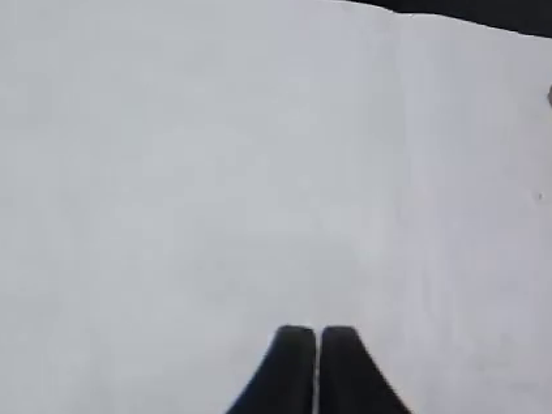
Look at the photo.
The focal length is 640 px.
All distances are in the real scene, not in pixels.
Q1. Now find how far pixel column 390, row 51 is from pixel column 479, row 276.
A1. About 19.3 cm apart.

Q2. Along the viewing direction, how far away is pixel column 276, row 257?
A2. I'd say 31.6 cm.

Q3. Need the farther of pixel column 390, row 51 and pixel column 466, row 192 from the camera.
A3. It's pixel column 390, row 51.

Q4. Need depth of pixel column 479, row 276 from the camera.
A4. It's 32.6 cm away.

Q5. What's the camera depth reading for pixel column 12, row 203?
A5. Approximately 31.6 cm.

